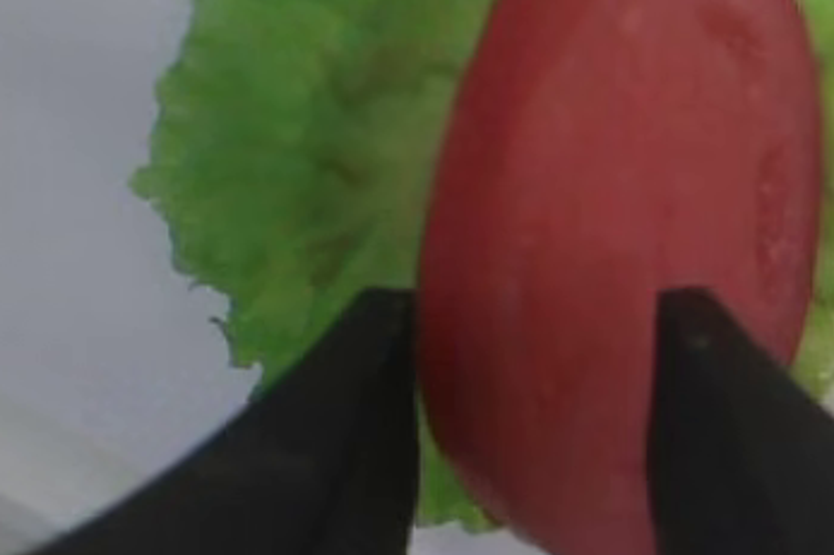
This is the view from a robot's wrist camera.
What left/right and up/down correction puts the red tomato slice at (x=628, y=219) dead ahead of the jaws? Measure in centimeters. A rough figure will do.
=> Right: 1cm and up: 2cm.
